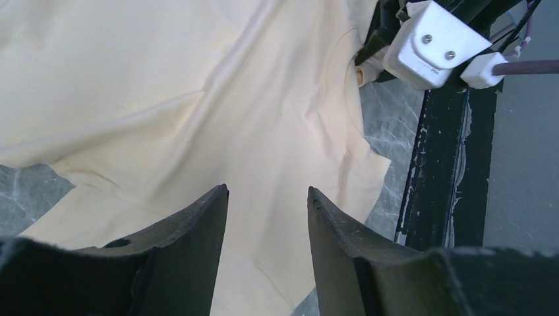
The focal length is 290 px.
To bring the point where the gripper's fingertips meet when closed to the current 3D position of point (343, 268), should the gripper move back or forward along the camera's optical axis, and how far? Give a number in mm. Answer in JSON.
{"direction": "back", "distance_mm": 83}

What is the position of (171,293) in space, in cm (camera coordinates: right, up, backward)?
(-2.7, -3.4, -7.2)

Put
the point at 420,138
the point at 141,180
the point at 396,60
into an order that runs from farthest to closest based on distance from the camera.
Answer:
1. the point at 420,138
2. the point at 141,180
3. the point at 396,60

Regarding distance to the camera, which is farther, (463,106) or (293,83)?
(463,106)

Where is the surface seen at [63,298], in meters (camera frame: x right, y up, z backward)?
(-0.031, -0.020, -0.041)

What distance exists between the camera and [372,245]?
2.93 inches

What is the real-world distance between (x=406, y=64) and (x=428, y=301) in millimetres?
187

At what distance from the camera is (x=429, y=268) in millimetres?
36

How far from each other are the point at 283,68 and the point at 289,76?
12 mm

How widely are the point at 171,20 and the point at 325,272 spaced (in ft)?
1.023

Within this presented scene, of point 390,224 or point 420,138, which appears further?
point 420,138

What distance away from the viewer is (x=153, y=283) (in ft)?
0.200

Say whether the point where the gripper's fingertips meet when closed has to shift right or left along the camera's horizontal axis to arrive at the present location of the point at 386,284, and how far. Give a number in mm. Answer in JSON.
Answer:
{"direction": "right", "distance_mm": 24}

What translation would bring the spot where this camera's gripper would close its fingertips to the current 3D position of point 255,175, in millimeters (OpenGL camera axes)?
(-17, 2, -138)

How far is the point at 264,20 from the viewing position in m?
0.327

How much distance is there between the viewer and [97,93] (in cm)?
26.6

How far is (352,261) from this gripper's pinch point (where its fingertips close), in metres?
0.093

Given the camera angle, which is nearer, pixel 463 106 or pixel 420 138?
pixel 420 138

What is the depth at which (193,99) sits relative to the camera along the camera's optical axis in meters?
0.283

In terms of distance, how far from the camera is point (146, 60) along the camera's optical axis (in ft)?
0.937

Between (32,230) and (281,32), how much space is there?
1.018 ft

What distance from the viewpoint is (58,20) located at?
0.270 m

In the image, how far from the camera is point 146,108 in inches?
10.73

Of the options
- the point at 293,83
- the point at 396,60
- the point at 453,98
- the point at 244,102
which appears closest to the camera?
the point at 396,60

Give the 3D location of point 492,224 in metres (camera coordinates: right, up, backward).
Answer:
(0.276, -0.084, -0.364)

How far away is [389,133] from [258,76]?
0.575 feet

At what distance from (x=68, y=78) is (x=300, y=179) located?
0.795 ft
